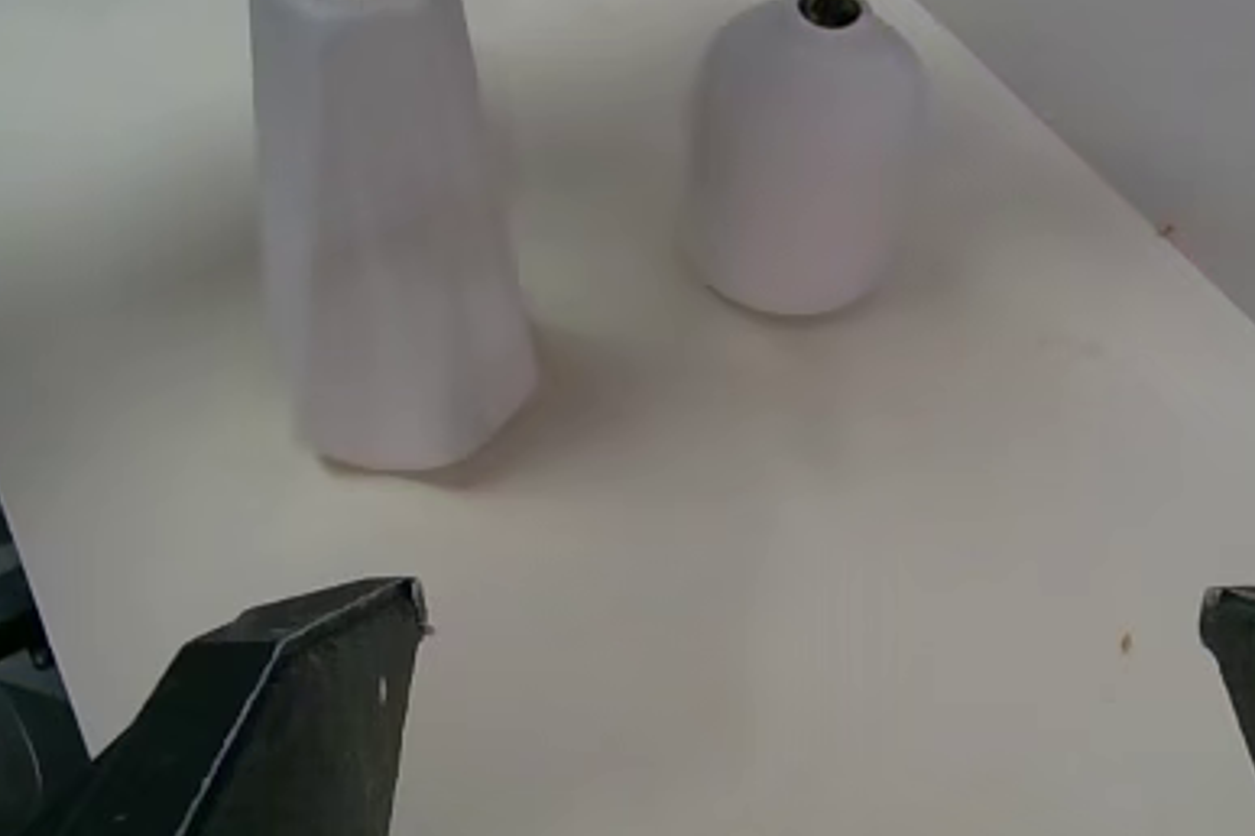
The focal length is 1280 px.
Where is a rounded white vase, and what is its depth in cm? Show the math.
Pixel: (390, 264)
Edge pixels: (260, 216), (499, 172)
Size in pixels = √((499 - 260)² + (216 - 172)²) = 243 px
Physical size ≈ 5.5 cm
Depth = focal length × physical size / size in pixels = 1280 × 5.5 / 243 = 29.0 cm
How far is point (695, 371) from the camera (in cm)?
37.9
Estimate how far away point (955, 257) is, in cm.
42.6
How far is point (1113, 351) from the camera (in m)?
0.412
